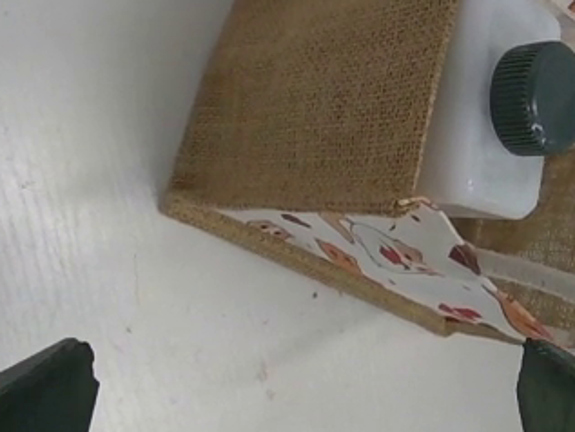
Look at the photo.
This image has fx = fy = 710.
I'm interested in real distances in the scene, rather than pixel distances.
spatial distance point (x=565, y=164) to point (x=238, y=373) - 9.0 inches
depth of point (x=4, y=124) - 11.7 inches
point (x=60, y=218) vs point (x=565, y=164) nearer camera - Point (x=60, y=218)
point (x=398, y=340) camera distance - 17.1 inches
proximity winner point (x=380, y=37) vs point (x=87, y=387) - Point (x=87, y=387)
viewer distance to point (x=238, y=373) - 14.4 inches
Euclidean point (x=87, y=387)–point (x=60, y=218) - 7.0 inches
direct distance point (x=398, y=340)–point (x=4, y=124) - 10.1 inches
